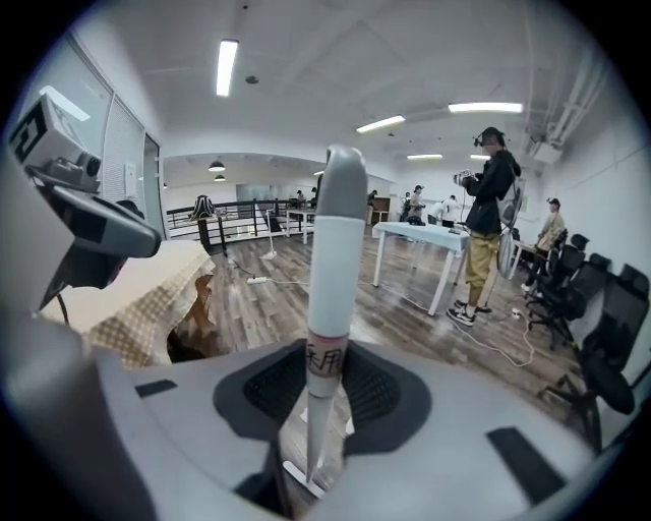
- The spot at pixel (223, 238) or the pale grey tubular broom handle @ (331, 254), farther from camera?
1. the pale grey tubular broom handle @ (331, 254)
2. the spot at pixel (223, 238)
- 2
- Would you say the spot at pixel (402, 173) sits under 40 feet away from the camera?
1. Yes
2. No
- 1
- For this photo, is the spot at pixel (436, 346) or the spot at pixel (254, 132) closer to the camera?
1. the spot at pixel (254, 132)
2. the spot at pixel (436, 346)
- 2
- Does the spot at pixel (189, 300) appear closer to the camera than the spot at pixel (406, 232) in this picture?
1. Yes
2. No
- 1
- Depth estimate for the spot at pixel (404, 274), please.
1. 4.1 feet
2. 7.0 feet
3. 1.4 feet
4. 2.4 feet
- 2
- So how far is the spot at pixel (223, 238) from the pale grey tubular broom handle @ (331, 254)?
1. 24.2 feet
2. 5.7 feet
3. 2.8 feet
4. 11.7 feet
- 4
